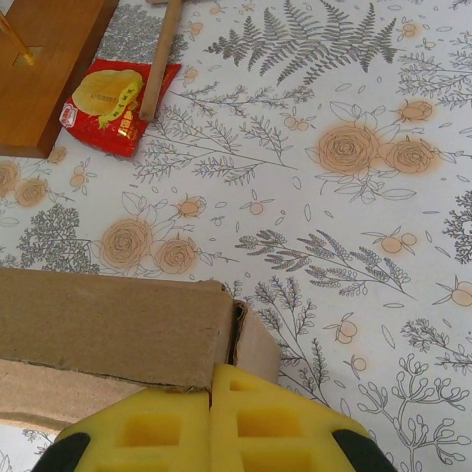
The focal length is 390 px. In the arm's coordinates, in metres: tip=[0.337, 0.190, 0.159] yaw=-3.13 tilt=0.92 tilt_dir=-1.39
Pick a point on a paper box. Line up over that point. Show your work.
Paper box: pixel (29, 349)
Going straight down, the gripper lands at: (266, 414)
Offset right in the image: about -0.045 m
Offset up in the image: about 0.011 m
Image right, in the arm's axes = (cos(yaw), sin(yaw)) = (cos(-3.13), sin(-3.13)) = (-1.000, -0.012)
Image up, in the arm's axes = (-sin(yaw), cos(yaw)) = (0.012, -1.000)
Move = offset right * image right + offset up * image up = -0.045 * (-1.000, -0.012) + 0.011 * (0.012, -1.000) = (0.045, -0.010) m
Target = tip + move = (0.337, 0.190) + (0.045, -0.010) = (0.382, 0.180) m
Length of the move = sqrt(0.045^2 + (-0.010)^2) = 0.046 m
Already lined up (within 0.02 m)? 0.046 >= 0.02, so no
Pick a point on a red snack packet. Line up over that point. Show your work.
Red snack packet: pixel (100, 114)
Going straight down, the gripper lands at: (266, 414)
Offset right in the image: about -0.111 m
Offset up in the image: about 0.225 m
Image right, in the arm's axes = (cos(yaw), sin(yaw)) = (cos(-3.13), sin(-3.13)) = (-1.000, -0.012)
Image up, in the arm's axes = (-sin(yaw), cos(yaw)) = (0.012, -1.000)
Move = offset right * image right + offset up * image up = -0.111 * (-1.000, -0.012) + 0.225 * (0.012, -1.000) = (0.114, -0.224) m
Target = tip + move = (0.337, 0.190) + (0.114, -0.224) = (0.451, -0.034) m
Length of the move = sqrt(0.114^2 + (-0.224)^2) = 0.251 m
Already lined up (within 0.02 m)? 0.251 >= 0.02, so no
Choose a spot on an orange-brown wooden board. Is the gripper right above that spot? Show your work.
Orange-brown wooden board: pixel (5, 112)
Going straight down, the gripper lands at: (266, 414)
Offset right in the image: about -0.210 m
Offset up in the image: about 0.254 m
Image right, in the arm's axes = (cos(yaw), sin(yaw)) = (cos(-3.13), sin(-3.13)) = (-1.000, -0.012)
Image up, in the arm's axes = (-sin(yaw), cos(yaw)) = (0.012, -1.000)
Move = offset right * image right + offset up * image up = -0.210 * (-1.000, -0.012) + 0.254 * (0.012, -1.000) = (0.213, -0.251) m
Target = tip + move = (0.337, 0.190) + (0.213, -0.251) = (0.550, -0.061) m
Length of the move = sqrt(0.213^2 + (-0.251)^2) = 0.329 m
Lined up (within 0.02 m)? 0.329 >= 0.02, so no
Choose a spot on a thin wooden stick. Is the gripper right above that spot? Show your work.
Thin wooden stick: pixel (145, 107)
Going straight down, the gripper lands at: (266, 414)
Offset right in the image: about -0.073 m
Offset up in the image: about 0.225 m
Image right, in the arm's axes = (cos(yaw), sin(yaw)) = (cos(-3.13), sin(-3.13)) = (-1.000, -0.012)
Image up, in the arm's axes = (-sin(yaw), cos(yaw)) = (0.012, -1.000)
Move = offset right * image right + offset up * image up = -0.073 * (-1.000, -0.012) + 0.225 * (0.012, -1.000) = (0.076, -0.224) m
Target = tip + move = (0.337, 0.190) + (0.076, -0.224) = (0.413, -0.034) m
Length of the move = sqrt(0.076^2 + (-0.224)^2) = 0.237 m
Lined up (within 0.02 m)? 0.237 >= 0.02, so no
